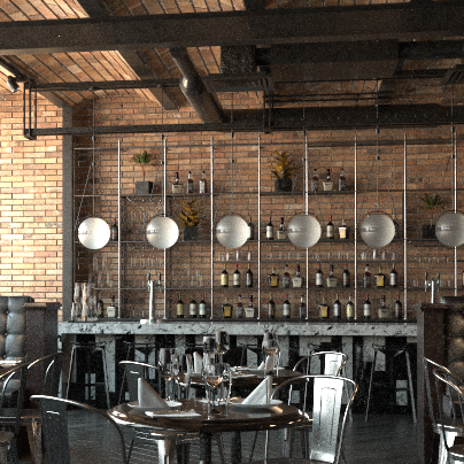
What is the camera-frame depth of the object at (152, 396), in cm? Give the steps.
Edges: (137, 392), (182, 403)
Physical span parallel to the image plane ≈ 19.6 cm
Span in pixels = √((182 - 137)² + (403 - 392)²) = 46 px
Focal length ≈ 1020 px
Depth = focal length · physical span / span in pixels = 1020 · 19.6 / 46 = 434.6 cm
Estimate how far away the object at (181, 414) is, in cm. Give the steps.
Edges: (144, 412), (210, 414)
Physical span parallel to the image plane ≈ 26.6 cm
Span in pixels = √((210 - 144)² + (414 - 412)²) = 66 px
Depth = focal length · physical span / span in pixels = 1020 · 26.6 / 66 = 411.1 cm
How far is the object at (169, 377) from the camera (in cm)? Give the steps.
Edges: (167, 348), (172, 399)
Physical span parallel to the image plane ≈ 22.8 cm
Span in pixels = √((172 - 167)² + (399 - 348)²) = 51 px
Depth = focal length · physical span / span in pixels = 1020 · 22.8 / 51 = 456.0 cm
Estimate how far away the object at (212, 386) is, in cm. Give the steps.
Edges: (208, 352), (210, 414)
Physical span parallel to the image plane ≈ 25.5 cm
Span in pixels = √((210 - 208)² + (414 - 352)²) = 62 px
Depth = focal length · physical span / span in pixels = 1020 · 25.5 / 62 = 419.5 cm
